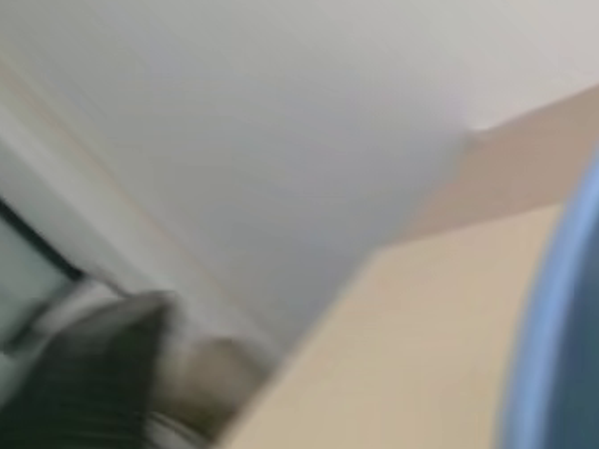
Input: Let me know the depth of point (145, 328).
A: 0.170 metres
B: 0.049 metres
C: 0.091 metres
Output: C: 0.091 metres
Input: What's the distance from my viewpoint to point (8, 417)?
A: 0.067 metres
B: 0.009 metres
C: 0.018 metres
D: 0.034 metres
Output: A: 0.067 metres
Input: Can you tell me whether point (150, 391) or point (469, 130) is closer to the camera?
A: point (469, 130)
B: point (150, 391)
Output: B: point (150, 391)
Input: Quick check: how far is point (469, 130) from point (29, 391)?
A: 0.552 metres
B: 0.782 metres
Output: B: 0.782 metres
